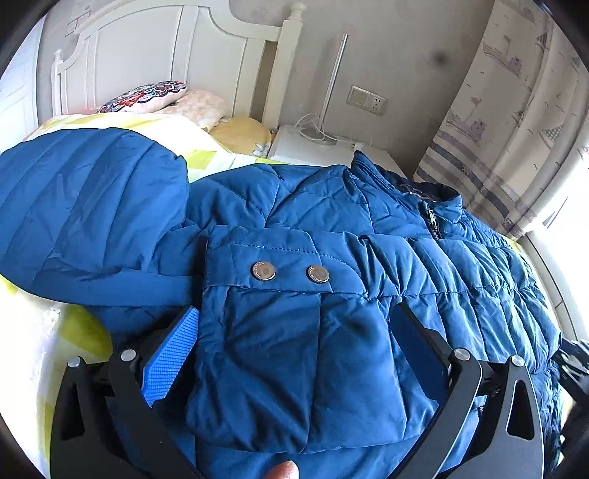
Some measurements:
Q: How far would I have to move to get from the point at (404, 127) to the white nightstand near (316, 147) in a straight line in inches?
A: Around 19.1 in
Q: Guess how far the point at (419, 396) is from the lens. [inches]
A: Around 3.6 in
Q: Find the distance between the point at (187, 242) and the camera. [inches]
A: Around 5.3 in
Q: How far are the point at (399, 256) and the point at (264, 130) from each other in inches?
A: Around 30.3 in
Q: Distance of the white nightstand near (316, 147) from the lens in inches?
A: Around 29.4 in
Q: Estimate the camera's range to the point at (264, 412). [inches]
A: Around 2.9 in
